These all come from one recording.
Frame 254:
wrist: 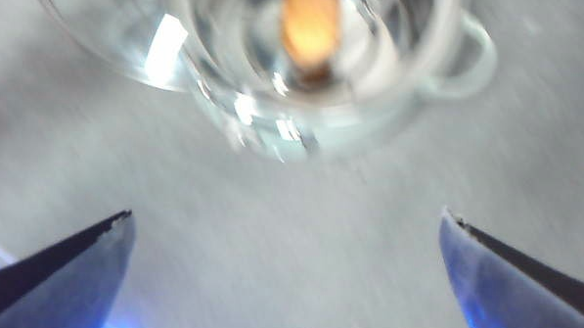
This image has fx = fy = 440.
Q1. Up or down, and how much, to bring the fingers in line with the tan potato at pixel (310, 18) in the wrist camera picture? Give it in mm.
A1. Up by 29mm

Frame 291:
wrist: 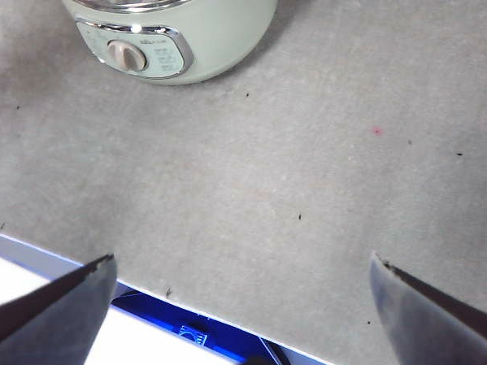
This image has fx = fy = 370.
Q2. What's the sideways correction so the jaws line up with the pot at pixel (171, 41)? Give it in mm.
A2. Left by 76mm

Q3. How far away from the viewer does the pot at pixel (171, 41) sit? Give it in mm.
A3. 360mm

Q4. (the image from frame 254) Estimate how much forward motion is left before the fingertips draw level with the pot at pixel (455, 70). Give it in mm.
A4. 354mm

